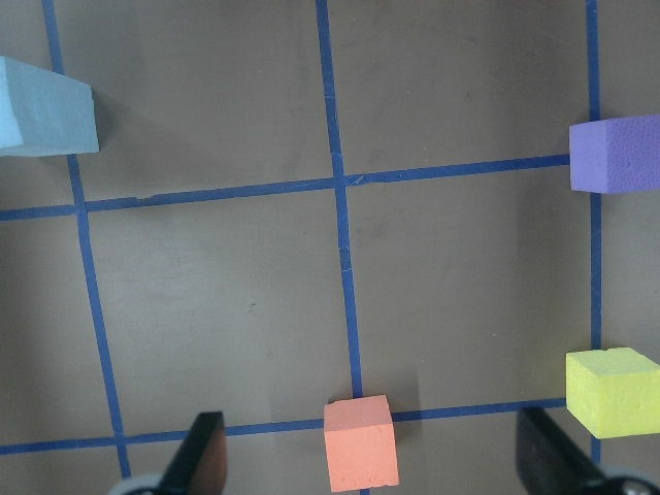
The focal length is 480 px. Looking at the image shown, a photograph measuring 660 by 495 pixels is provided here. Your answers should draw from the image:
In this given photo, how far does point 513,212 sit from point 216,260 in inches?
10.88

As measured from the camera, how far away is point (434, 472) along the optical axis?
47.8cm

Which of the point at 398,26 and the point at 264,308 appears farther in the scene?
the point at 264,308

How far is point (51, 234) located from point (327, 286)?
0.261 m

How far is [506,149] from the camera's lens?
0.429 meters

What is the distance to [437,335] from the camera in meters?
0.456

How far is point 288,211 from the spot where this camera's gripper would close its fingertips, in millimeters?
298

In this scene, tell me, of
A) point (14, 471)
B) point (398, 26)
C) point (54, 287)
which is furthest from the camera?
point (14, 471)

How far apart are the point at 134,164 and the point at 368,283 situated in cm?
23.9

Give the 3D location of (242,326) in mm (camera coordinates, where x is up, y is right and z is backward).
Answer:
(-75, -85, -456)

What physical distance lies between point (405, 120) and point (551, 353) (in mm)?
260

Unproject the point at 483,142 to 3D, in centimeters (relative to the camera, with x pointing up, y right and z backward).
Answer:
(9.3, 13.5, -42.8)

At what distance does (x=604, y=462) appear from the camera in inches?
18.68

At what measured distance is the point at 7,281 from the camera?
452 millimetres

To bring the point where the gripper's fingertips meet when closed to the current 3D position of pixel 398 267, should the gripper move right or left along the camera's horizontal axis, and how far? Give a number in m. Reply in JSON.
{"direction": "right", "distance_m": 0.050}

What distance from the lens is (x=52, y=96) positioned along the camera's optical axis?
1.209 feet

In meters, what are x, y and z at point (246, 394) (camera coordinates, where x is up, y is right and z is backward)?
(-0.143, -0.083, -0.466)

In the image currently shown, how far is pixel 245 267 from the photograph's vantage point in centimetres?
44.7

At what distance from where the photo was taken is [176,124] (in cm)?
42.8

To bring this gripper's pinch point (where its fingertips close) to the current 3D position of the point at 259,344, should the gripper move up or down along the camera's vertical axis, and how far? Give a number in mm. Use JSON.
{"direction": "down", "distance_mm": 35}

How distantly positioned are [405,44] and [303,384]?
32.5 cm

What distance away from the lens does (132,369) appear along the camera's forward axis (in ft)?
1.521

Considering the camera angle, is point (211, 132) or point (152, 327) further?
point (152, 327)

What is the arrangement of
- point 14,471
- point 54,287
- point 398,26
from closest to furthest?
point 398,26, point 54,287, point 14,471

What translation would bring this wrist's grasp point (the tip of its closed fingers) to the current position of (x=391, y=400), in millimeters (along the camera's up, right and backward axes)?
(-91, 46, -306)

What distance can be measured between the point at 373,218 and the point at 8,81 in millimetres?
295

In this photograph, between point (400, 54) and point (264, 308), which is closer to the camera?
point (400, 54)
